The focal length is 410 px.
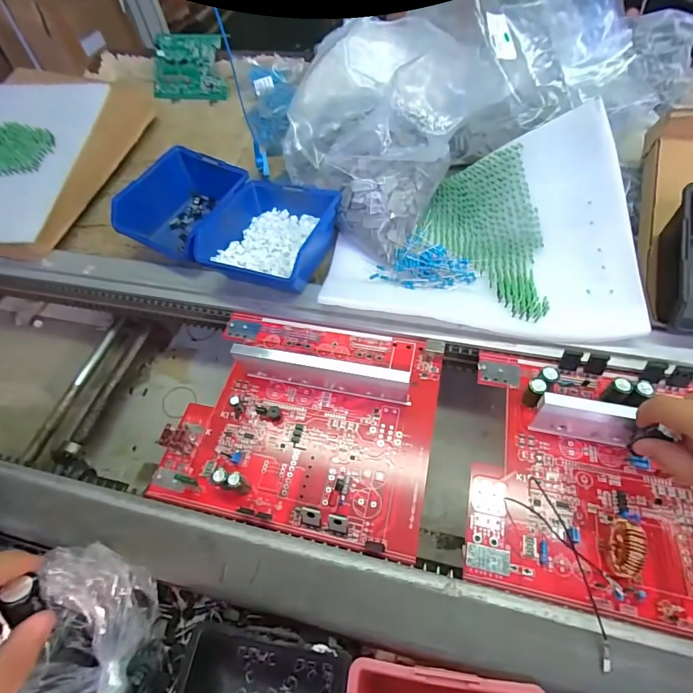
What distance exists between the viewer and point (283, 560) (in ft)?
0.982

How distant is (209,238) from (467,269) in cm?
27.3

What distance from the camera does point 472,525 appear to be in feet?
1.022

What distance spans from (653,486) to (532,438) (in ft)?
0.299

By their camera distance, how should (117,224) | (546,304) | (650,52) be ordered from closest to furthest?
(546,304)
(117,224)
(650,52)

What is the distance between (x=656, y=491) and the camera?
0.315m

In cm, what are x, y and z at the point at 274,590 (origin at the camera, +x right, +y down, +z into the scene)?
(-5.1, 17.4, 29.2)

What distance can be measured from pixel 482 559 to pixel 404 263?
280mm

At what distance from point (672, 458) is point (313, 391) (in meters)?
0.273

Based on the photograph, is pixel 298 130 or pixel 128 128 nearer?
pixel 298 130

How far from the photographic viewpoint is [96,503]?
323mm

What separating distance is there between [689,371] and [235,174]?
0.496m

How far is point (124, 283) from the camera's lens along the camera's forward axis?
477mm

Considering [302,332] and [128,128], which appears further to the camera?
[128,128]

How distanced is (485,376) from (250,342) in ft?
0.767

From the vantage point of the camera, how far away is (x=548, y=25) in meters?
0.414

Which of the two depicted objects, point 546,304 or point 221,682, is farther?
point 546,304

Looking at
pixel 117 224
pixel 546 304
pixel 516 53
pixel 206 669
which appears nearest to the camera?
pixel 206 669

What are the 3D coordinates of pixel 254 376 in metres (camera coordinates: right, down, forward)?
(-0.089, 0.029, 0.396)

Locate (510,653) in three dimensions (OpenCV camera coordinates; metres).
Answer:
(0.103, 0.193, 0.257)

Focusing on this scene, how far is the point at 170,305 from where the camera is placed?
0.465 meters

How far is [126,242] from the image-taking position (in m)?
0.515

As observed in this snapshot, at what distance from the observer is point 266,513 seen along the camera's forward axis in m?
0.326
